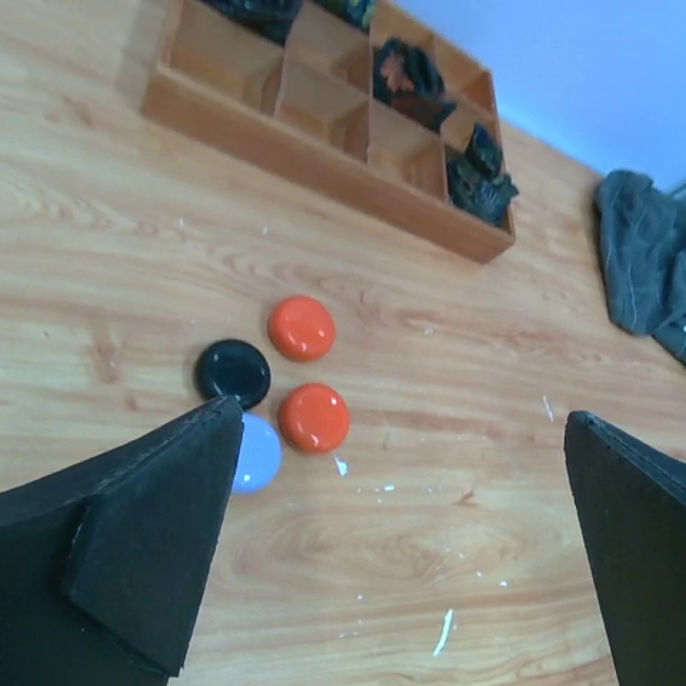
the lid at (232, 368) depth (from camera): 354 mm.
